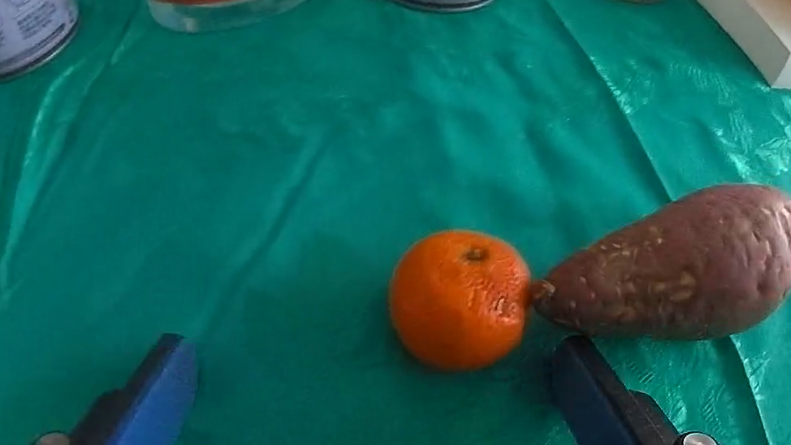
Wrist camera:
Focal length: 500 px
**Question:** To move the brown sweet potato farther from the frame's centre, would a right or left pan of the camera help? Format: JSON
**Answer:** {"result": "left"}

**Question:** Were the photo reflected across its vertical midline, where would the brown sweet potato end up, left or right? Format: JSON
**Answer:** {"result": "left"}

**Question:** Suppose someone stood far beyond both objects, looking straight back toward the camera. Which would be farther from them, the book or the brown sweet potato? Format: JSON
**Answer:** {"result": "the brown sweet potato"}

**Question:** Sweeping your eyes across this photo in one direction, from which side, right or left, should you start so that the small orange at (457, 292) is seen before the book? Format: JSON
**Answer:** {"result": "left"}

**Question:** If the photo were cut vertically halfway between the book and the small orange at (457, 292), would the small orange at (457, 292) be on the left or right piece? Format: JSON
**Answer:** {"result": "left"}

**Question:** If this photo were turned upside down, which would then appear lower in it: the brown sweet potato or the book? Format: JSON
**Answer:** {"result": "the book"}

